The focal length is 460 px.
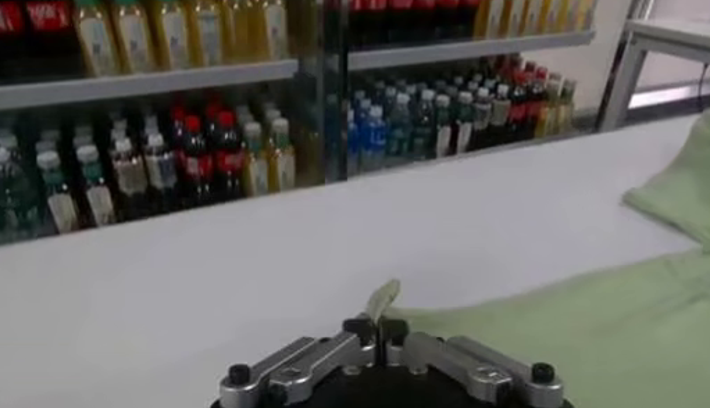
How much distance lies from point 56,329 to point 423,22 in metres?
1.15

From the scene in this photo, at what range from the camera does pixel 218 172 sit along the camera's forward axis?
110.5 centimetres

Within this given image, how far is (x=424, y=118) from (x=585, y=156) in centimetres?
82.6

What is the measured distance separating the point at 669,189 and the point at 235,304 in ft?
1.34

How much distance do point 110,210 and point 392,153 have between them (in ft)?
2.43

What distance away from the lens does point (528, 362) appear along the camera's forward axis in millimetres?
256

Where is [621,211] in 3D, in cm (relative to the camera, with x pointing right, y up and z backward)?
(23.4, -0.7, -40.3)

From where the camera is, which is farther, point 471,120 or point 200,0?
point 471,120

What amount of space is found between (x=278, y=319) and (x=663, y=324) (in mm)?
240

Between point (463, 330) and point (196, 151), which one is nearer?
point (463, 330)

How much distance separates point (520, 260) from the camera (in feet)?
1.11

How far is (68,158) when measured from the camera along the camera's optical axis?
40.05 inches

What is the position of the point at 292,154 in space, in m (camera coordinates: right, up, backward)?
(-0.160, 0.125, -1.172)

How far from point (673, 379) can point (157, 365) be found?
0.28m

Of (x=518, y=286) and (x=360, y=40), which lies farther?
(x=360, y=40)

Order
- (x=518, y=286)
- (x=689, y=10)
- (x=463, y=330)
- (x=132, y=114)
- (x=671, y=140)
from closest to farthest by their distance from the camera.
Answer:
1. (x=463, y=330)
2. (x=518, y=286)
3. (x=671, y=140)
4. (x=132, y=114)
5. (x=689, y=10)

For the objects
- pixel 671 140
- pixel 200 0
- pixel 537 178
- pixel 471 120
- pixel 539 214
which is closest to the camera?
pixel 539 214

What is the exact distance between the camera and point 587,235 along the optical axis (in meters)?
0.37

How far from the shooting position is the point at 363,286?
30.4cm

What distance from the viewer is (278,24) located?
1021 millimetres

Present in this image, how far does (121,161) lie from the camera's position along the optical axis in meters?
0.99

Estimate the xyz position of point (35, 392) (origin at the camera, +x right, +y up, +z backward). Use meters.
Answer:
(-0.162, -0.095, -0.225)

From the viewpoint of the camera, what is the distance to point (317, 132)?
110.0cm
